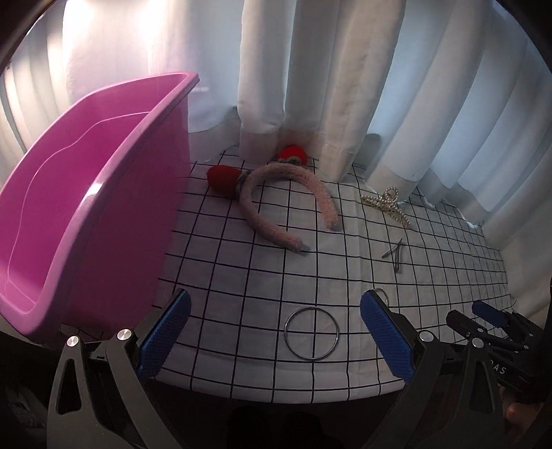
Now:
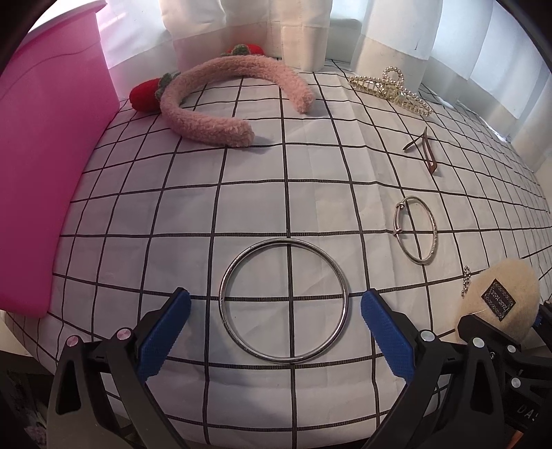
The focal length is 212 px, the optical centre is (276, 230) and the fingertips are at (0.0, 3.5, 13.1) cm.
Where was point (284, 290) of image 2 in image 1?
[312, 329]
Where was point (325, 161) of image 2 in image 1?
[337, 266]
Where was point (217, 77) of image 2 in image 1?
[273, 176]
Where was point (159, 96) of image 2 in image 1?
[239, 192]
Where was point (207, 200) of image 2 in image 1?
[276, 282]
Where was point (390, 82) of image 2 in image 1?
[387, 202]
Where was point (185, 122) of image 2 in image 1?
[263, 228]
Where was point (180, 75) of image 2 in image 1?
[251, 174]
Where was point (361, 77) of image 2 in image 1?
[369, 193]
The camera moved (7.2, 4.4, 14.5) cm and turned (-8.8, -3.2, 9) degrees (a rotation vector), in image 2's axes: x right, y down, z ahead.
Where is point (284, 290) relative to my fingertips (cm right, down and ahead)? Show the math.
In image 1: (312, 329)
Lens distortion: too large to triangulate
Estimated depth: about 11.6 cm
Right of the camera = (x - centre x) * depth / focal length = (284 - 276) * 11.6 / 212 = 0.4 cm
Down from the camera = (y - centre y) * depth / focal length = (290 - 230) * 11.6 / 212 = 3.3 cm
Offset = (right, down, depth) - fingertips = (0.4, 3.3, 11.6) - (0.0, 3.5, 13.1) = (0.4, -0.2, -1.5) cm
If I closed now, would that point be between the fingertips? yes
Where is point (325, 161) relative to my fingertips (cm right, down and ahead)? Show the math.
In image 1: (337, 266)
Lens distortion: too large to triangulate
Estimated depth: about 15.5 cm
Right of the camera: about 3.9 cm
Down from the camera: about -5.4 cm
Offset = (right, down, depth) - fingertips = (3.9, -5.4, 15.5) - (0.0, 3.5, 13.1) = (3.9, -8.9, 2.4) cm
If I closed now, would that point be between the fingertips? no
